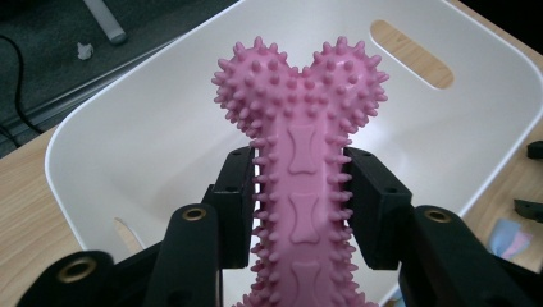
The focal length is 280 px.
> pixel (368, 138) or pixel (209, 220) nearer to camera
a) pixel (209, 220)
b) pixel (368, 138)
a
> does the camera sit more than 10 cm from the bone toy @ (300, 192)
a) No
b) Yes
a
> So which is further, pixel (391, 198) or pixel (168, 90)?
a) pixel (391, 198)
b) pixel (168, 90)
b
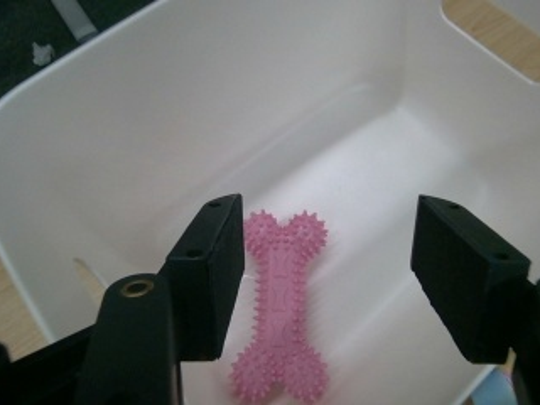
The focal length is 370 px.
> the pink spiked bone toy @ (277, 313) or pixel (73, 19) nearer to camera
a) pixel (73, 19)
b) the pink spiked bone toy @ (277, 313)
b
> does the camera sit more than 8 cm from pixel (48, 88)
a) Yes
b) No
a
> So which is further, pixel (245, 61) or pixel (63, 280)?
a) pixel (63, 280)
b) pixel (245, 61)
b
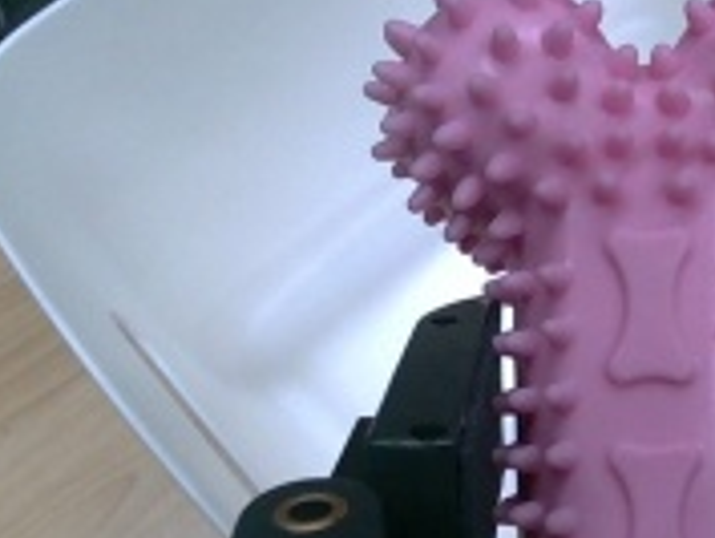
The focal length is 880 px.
> pixel (300, 366) or pixel (616, 406) nearer to camera
a) pixel (616, 406)
b) pixel (300, 366)
a
> does the camera sit more than 10 cm from the pink spiked bone @ (644, 337)
a) No
b) Yes
a
> So which is further, pixel (14, 438) or pixel (688, 329)?
a) pixel (14, 438)
b) pixel (688, 329)
a
